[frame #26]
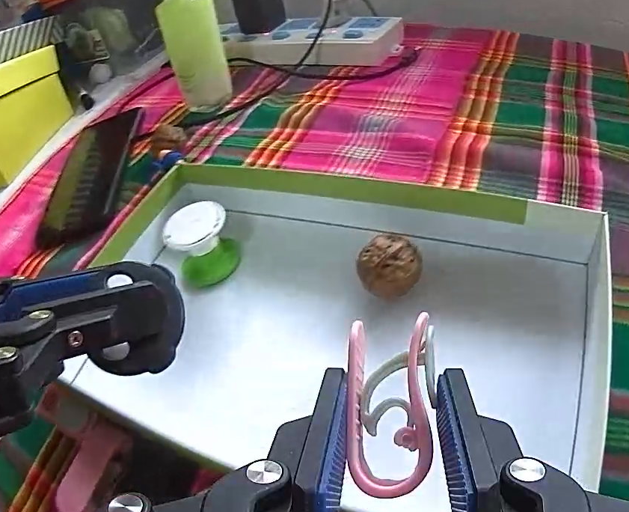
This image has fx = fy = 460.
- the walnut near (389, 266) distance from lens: 20cm.
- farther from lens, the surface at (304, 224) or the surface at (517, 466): The surface at (304, 224).
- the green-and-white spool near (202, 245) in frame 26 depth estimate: 23cm.
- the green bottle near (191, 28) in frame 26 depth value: 35cm.
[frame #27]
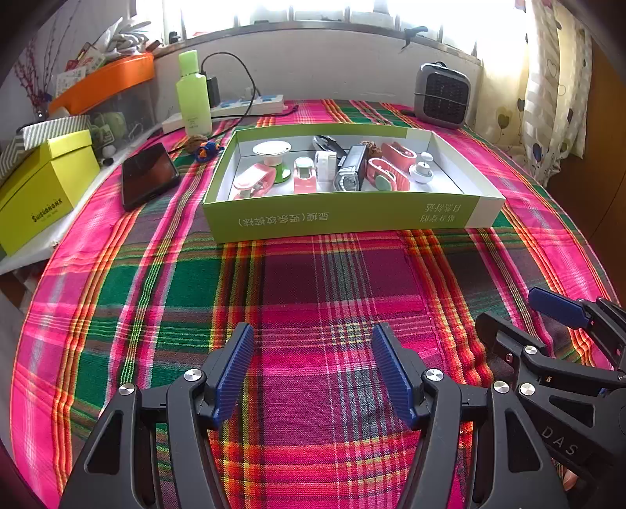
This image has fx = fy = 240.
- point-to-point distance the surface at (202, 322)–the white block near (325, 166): 16cm.
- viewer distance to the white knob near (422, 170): 21cm.
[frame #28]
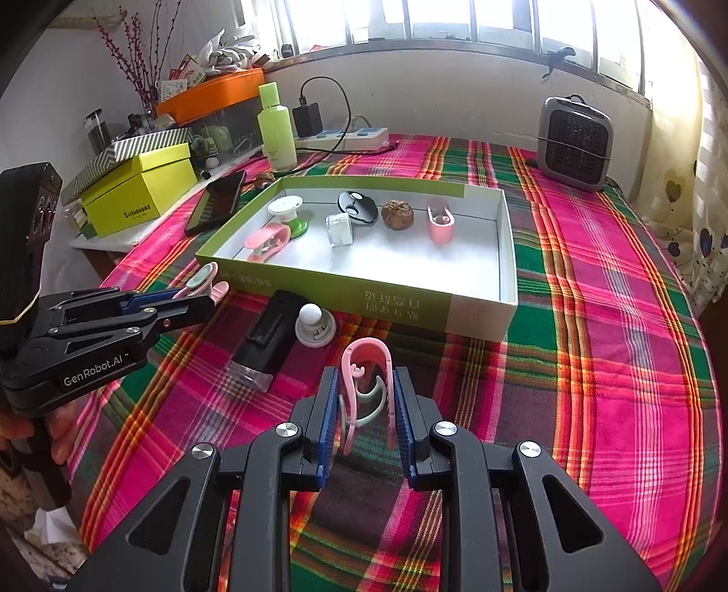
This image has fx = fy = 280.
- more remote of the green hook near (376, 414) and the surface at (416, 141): The surface at (416, 141).
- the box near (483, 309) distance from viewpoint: 14cm.
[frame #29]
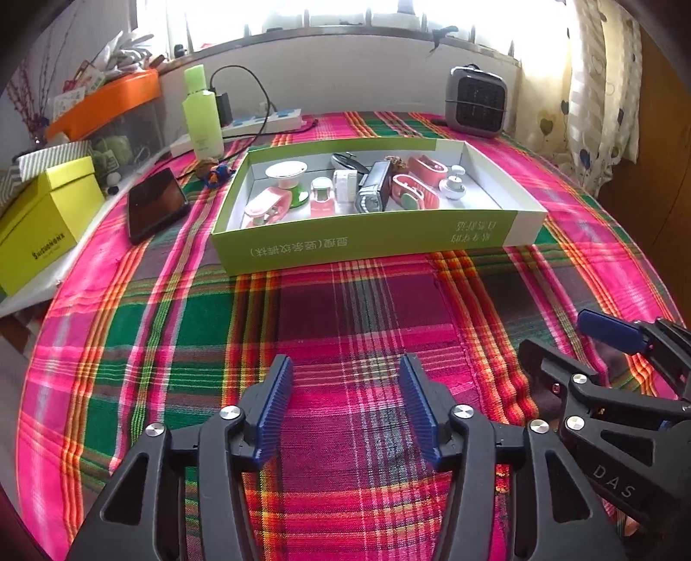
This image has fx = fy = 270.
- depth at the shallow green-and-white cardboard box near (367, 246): 16cm.
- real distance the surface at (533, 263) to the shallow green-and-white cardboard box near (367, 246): 13cm.
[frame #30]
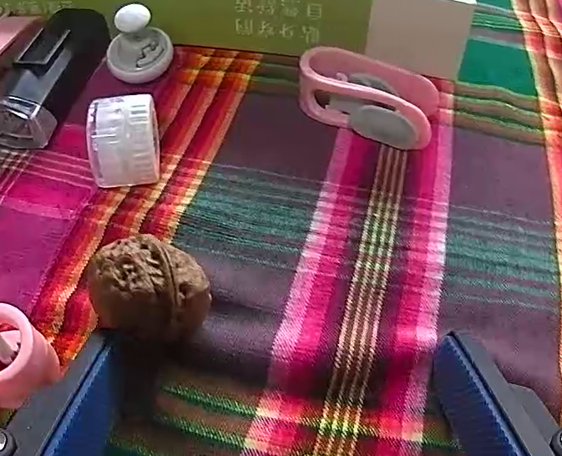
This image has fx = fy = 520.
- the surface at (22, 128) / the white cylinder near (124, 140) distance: 5cm.
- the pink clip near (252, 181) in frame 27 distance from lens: 17cm.
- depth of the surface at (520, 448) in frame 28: 6cm.
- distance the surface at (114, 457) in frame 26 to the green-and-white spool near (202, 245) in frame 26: 11cm.
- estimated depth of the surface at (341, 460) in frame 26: 10cm.
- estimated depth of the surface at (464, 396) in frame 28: 14cm.
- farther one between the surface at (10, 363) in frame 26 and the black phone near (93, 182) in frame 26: The black phone near (93, 182) in frame 26.
